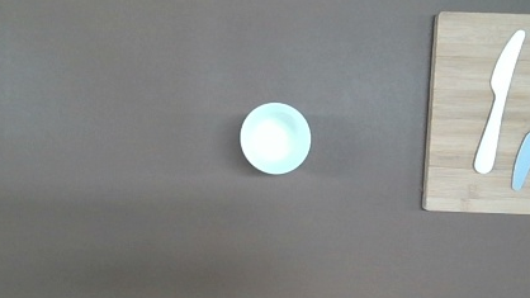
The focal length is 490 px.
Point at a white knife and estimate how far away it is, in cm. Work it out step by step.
Position in the image: (504, 70)
Opposite edges: (479, 173), (513, 35)
Size in pixels = √((513 − 479)² + (173 − 35)²) = 142 px
Physical size ≈ 16.7 cm
Depth = focal length × physical size ÷ size in pixels = 490 × 16.7 ÷ 142 = 57.6 cm
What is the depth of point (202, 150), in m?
0.614
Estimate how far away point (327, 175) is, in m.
0.616
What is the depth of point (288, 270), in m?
0.632
